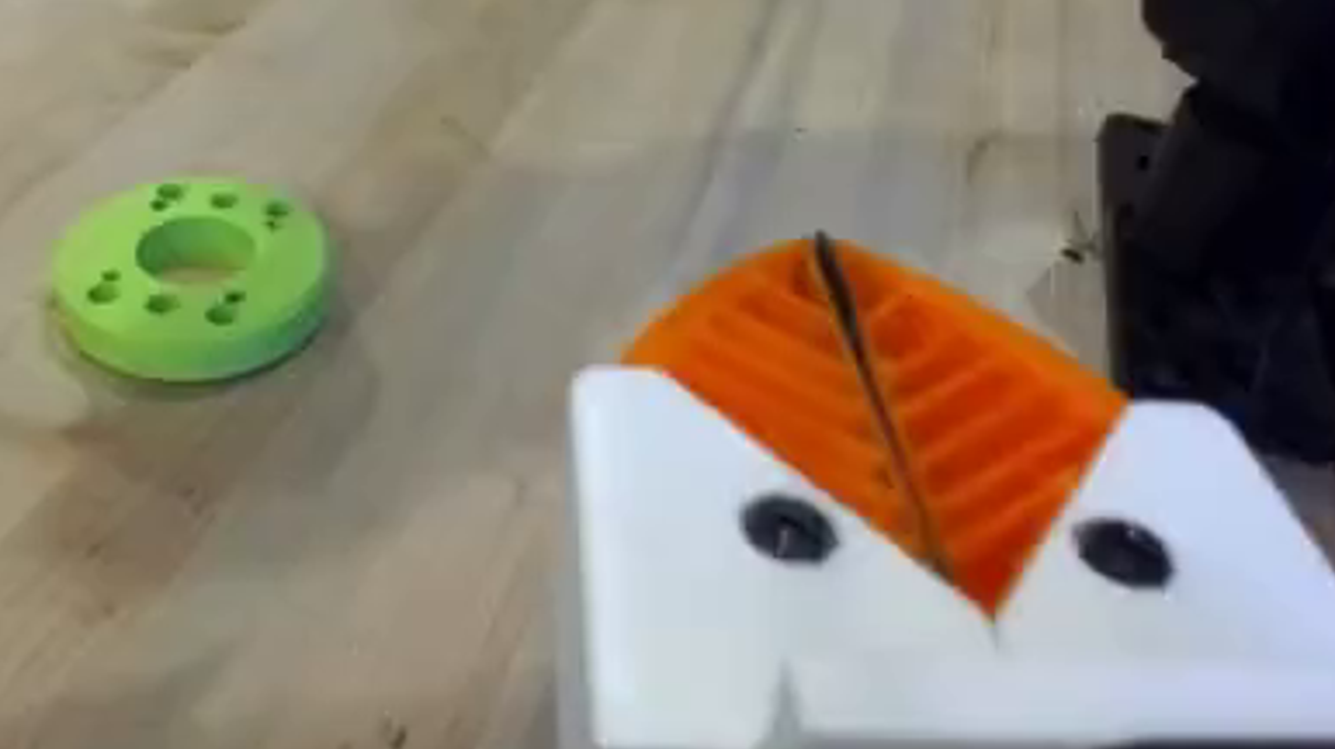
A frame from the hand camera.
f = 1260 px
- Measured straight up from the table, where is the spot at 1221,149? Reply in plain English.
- Its height is 7 centimetres.
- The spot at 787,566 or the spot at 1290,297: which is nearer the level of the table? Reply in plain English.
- It's the spot at 1290,297.
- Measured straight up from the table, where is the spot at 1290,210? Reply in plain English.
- It's 5 centimetres up.
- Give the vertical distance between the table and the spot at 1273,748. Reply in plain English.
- Its height is 22 centimetres.
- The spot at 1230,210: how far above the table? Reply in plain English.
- Its height is 5 centimetres.
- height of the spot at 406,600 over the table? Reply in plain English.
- It's 0 centimetres up.
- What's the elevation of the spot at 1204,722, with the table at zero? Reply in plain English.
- It's 22 centimetres up.
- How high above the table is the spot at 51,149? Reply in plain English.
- It's 0 centimetres up.
